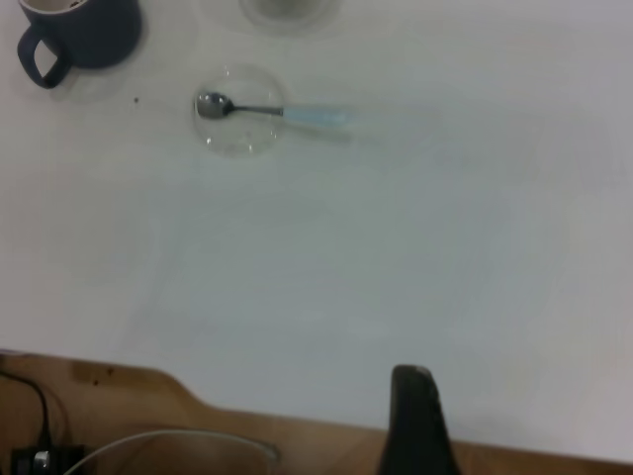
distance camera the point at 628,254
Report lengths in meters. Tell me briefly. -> It's 0.499 m away.
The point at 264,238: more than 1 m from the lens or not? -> no
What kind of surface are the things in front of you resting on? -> They are on a smooth white tabletop, with a brown surface visible beyond its edge.
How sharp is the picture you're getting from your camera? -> The picture is somewhat soft and hazy, though the main objects can still be made out.
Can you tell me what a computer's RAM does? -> It temporarily holds data and programs in use.
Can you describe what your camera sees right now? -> I see a mostly empty white table from above, with a spoon with a light blue handle lying across a small clear dish, a dark mug and part of another round item near the top, and cables and a dark shape along the bottom.
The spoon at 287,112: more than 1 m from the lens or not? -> no
